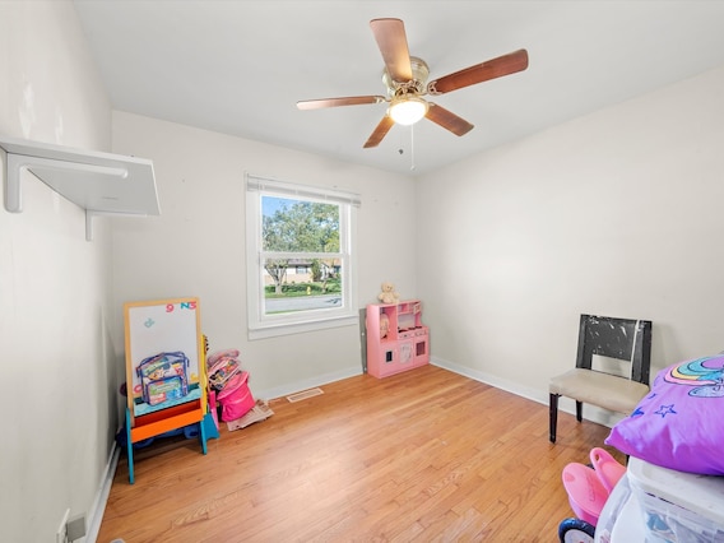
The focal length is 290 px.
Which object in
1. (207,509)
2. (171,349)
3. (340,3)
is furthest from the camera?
(171,349)

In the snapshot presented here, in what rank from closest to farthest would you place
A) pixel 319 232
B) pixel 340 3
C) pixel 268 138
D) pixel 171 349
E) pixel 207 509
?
pixel 340 3 → pixel 207 509 → pixel 171 349 → pixel 268 138 → pixel 319 232

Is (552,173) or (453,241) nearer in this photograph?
(552,173)

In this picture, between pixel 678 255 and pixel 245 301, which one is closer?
pixel 678 255

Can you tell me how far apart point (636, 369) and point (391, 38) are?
2505mm

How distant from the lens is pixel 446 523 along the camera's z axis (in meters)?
1.44

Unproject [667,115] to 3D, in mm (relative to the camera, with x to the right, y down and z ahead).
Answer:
(2080, -1061, 1851)

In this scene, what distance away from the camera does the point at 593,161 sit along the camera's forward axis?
7.26ft

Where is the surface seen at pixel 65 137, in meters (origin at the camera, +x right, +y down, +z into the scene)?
(-1.22, -0.56, 1.30)

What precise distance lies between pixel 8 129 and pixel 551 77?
2524 millimetres

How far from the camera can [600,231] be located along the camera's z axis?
2.19 meters

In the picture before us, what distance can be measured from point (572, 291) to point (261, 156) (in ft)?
10.0

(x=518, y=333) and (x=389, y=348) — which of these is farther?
(x=389, y=348)

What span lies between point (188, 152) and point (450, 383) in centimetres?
330

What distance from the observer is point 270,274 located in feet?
9.92

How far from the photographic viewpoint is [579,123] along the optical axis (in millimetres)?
2277

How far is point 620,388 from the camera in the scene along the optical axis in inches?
69.8

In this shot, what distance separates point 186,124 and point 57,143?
1.52m

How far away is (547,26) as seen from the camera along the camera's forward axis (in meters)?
1.43

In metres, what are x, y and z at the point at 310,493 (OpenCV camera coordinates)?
(-0.28, 1.26, 1.68)

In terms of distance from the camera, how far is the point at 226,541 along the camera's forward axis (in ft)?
4.66

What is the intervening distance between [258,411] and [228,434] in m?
0.28

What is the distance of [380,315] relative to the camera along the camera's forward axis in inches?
136
